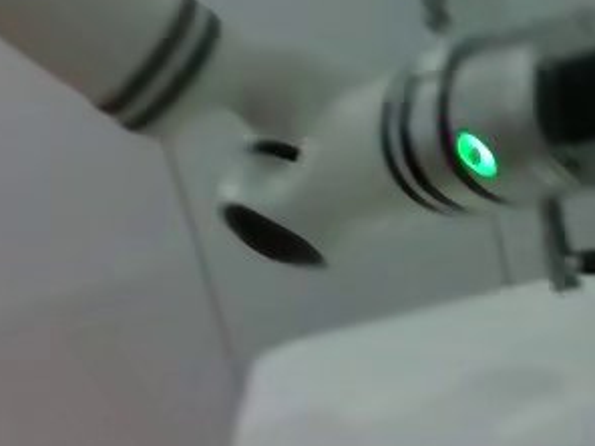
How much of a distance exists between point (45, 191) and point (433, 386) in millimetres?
1110

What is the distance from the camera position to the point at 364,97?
17.21 inches

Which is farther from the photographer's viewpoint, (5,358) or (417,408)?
(5,358)

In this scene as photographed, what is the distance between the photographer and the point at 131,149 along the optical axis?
5.257 ft

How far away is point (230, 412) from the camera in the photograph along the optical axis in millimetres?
1710

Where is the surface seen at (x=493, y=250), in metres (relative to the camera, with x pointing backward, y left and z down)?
(-1.574, -0.255, 0.036)

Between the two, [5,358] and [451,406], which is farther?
[5,358]

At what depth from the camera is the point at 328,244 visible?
47.8 cm

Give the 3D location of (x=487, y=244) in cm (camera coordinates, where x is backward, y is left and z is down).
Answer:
(-156.8, -24.6, 2.8)

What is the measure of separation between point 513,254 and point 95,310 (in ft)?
1.86

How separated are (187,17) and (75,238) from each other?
121.4cm

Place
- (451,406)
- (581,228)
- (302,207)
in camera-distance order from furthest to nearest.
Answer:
(581,228)
(451,406)
(302,207)

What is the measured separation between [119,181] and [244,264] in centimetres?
19.2

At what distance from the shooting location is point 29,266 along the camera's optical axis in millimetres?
1682

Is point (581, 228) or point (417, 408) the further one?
point (581, 228)

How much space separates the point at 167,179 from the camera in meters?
1.61

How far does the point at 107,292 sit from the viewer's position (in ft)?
5.50

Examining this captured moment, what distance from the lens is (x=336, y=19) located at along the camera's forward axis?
147.0cm

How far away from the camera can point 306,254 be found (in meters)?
0.49

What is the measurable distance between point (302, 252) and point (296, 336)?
117.0 cm

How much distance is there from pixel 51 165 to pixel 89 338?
9.63 inches

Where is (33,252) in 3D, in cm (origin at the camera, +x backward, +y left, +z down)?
(-167.4, 34.6, 3.8)

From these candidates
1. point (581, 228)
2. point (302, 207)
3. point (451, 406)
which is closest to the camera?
point (302, 207)
